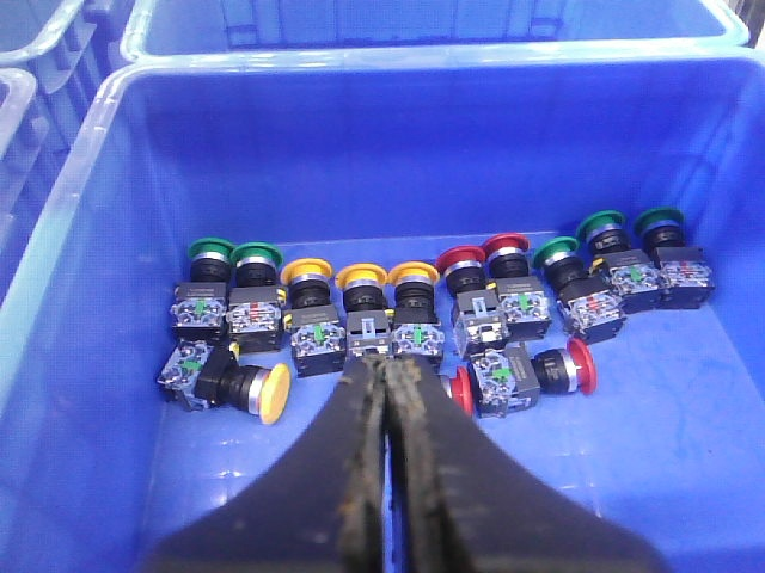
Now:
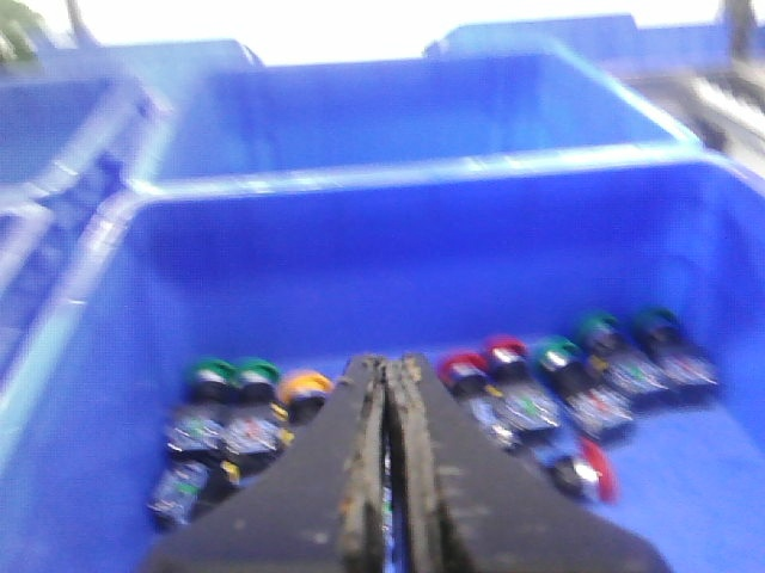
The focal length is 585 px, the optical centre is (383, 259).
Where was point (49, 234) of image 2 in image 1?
[33, 102]
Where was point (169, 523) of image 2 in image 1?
[176, 395]
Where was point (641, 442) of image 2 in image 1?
[626, 338]
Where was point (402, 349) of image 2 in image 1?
[403, 233]
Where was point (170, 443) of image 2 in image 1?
[173, 319]
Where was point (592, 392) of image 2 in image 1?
[585, 288]
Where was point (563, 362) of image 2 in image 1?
[562, 256]
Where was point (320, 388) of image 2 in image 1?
[321, 272]
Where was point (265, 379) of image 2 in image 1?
[265, 258]
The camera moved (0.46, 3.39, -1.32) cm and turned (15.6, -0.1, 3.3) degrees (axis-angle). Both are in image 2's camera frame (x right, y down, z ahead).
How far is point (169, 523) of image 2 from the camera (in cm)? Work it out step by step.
In image 1: (176, 395)
Lens distortion: small
With the camera's turn undone = (176, 395) rotated by (-15.6, 0.1, -3.3) degrees = (168, 593)
Shift in y = 593 - 523 = 70 px
Pixels from centre = 593 - 259 = 334 px
Depth = (focal length * move down - pixels from centre * move ahead) / shift = (585 * 3.39 - 334 * (-1.32)) / 70 = (1983.15 - (-440.88)) / 70 = 2424.03 / 70 = 34.6 cm
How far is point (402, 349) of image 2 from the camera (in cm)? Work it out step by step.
In image 1: (403, 233)
Lens distortion: small
With the camera's turn undone = (403, 233) rotated by (-15.6, 0.1, -3.3) degrees = (408, 393)
Shift in y = 393 - 349 = 44 px
Pixels from centre = 393 - 259 = 134 px
Depth = (focal length * move down - pixels from centre * move ahead) / shift = (585 * 3.39 - 134 * (-1.32)) / 44 = (1983.15 - (-176.88)) / 44 = 2160.03 / 44 = 49.1 cm
